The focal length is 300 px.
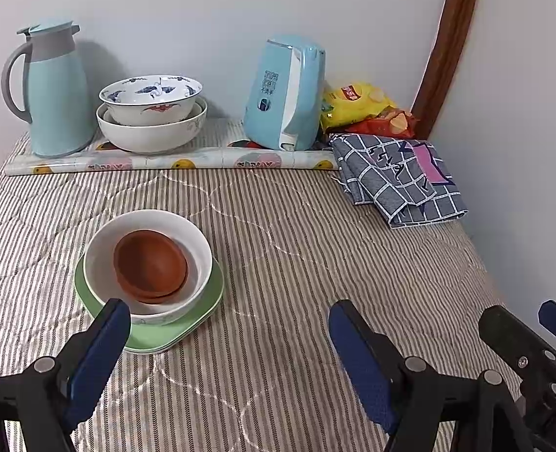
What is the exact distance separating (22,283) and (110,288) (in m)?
0.159

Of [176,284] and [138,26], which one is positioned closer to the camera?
[176,284]

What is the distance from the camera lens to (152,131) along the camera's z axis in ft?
1.306

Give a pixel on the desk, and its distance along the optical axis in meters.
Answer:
[284, 255], 0.393 meters

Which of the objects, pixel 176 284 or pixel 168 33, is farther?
pixel 168 33

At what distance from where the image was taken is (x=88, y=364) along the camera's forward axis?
66 millimetres

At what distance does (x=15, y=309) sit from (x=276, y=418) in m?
0.317

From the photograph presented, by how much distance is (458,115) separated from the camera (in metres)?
0.640

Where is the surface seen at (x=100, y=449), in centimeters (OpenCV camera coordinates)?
(-15.1, 20.9, 18.1)

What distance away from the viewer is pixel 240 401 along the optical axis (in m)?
0.256

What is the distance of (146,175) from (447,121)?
2.429ft

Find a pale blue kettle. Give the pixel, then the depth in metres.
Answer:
(284,94), 0.475 metres

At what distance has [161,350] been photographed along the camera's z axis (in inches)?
10.10

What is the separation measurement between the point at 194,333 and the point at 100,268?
0.382 ft

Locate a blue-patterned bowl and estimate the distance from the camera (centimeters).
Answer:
(150, 96), 50.8 centimeters

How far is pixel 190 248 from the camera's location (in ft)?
0.966

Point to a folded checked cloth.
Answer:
[401, 182]

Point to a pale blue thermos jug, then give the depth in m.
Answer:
(54, 89), 0.345 m

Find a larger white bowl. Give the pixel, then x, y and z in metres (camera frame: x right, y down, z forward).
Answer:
(152, 131), at (-0.181, -0.141, 0.398)

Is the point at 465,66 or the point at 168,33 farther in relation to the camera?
the point at 465,66

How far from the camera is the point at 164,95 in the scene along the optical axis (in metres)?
0.515

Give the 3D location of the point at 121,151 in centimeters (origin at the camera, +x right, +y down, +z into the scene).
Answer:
(-26.4, -12.9, 45.1)

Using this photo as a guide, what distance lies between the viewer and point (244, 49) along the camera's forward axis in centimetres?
52.9
